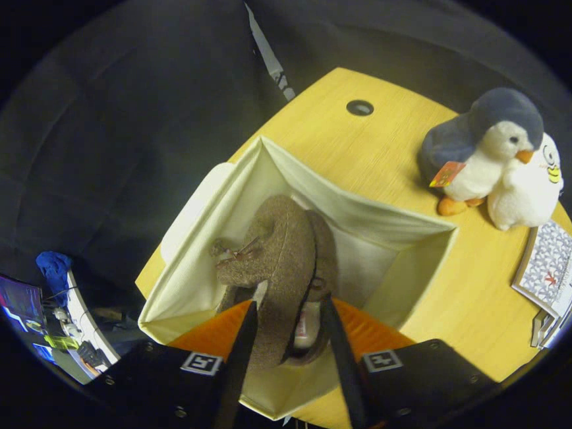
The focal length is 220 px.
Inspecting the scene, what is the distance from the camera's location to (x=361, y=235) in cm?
27.7

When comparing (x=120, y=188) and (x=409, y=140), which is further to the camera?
(x=120, y=188)

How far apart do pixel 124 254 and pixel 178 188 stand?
44.9 cm

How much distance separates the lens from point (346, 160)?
0.359 meters

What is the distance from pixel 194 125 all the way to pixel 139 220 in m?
0.482

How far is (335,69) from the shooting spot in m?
0.480

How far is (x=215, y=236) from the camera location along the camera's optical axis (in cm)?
21.6

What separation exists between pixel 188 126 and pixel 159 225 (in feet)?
1.662

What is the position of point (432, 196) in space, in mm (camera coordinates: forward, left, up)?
(299, -242, 37)

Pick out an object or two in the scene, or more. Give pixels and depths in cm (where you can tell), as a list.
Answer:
- white plush toy (525, 194)
- pale flat panel (192, 211): 45.8 cm
- patterned booklet (551, 267)
- light wooden desk (390, 145): 35.0 cm
- brown felt-like shoe (275, 263)
- plush penguin (482, 151)

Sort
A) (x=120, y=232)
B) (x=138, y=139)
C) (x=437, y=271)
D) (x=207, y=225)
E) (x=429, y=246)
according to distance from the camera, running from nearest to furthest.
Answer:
1. (x=437, y=271)
2. (x=429, y=246)
3. (x=207, y=225)
4. (x=138, y=139)
5. (x=120, y=232)

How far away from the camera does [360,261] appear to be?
291 mm

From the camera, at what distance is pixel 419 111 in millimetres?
365

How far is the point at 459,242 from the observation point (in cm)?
26.1

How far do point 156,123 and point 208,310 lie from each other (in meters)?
0.615

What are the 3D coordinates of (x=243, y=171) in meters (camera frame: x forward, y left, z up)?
(0.207, 0.042, 0.049)

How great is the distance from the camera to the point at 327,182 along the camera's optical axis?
0.560 ft

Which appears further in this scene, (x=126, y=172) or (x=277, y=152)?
(x=126, y=172)
